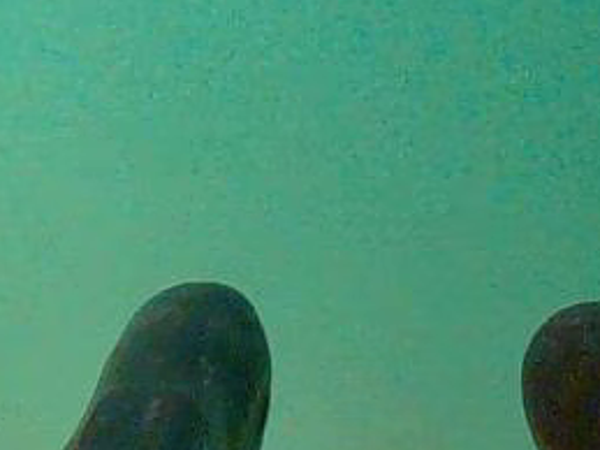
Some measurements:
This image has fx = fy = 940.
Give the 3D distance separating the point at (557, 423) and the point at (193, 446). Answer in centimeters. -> Around 5 cm, point to point.
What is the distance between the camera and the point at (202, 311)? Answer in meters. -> Depth: 0.09 m.
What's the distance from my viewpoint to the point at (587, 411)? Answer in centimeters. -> About 9 cm from the camera.
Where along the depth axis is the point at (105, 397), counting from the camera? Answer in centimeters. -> Close to 7 cm.
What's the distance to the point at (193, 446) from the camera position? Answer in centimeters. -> I'd say 7 cm.
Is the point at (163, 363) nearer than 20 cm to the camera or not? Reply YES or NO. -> YES
